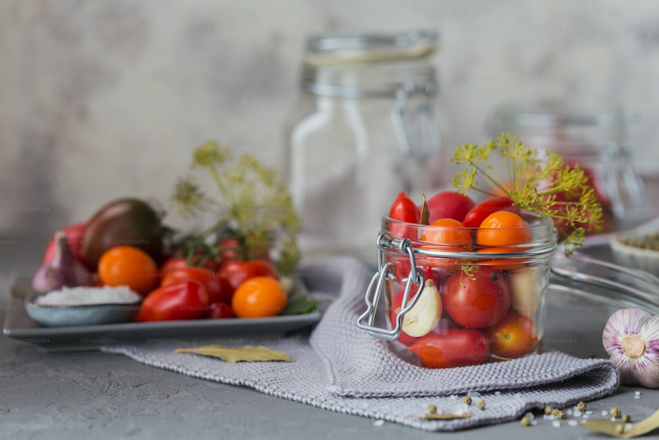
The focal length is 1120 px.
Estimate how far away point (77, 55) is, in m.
1.024
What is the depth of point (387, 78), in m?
0.936
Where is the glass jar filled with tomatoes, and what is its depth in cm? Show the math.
Pixel: (462, 284)
Endpoints: (358, 324), (555, 247)
Size in pixels = sqrt((555 - 358)^2 + (324 - 247)^2) = 212 px
Real size ≈ 12.5 cm
Distance = focal length * real size / size in pixels = 1120 * 12.5 / 212 = 66.0 cm
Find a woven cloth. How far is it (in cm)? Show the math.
Pixel: (381, 372)
Endpoints: (104, 348), (610, 392)
Size in pixels = sqrt((610 - 104)^2 + (392 - 348)^2) = 508 px
Real size ≈ 29.7 cm
Distance = focal length * real size / size in pixels = 1120 * 29.7 / 508 = 65.5 cm
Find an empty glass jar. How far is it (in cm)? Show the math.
Pixel: (361, 136)
Endpoints: (329, 252), (389, 35)
Size in pixels = sqrt((389 - 329)^2 + (252 - 35)^2) = 225 px
Real size ≈ 18.9 cm
Distance = focal length * real size / size in pixels = 1120 * 18.9 / 225 = 94.1 cm
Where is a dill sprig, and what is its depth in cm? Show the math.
Pixel: (532, 185)
Endpoints: (457, 149), (602, 218)
Size in pixels = sqrt((602 - 457)^2 + (218 - 149)^2) = 161 px
Real size ≈ 9.8 cm
Distance = focal length * real size / size in pixels = 1120 * 9.8 / 161 = 68.2 cm
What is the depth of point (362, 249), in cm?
93.2
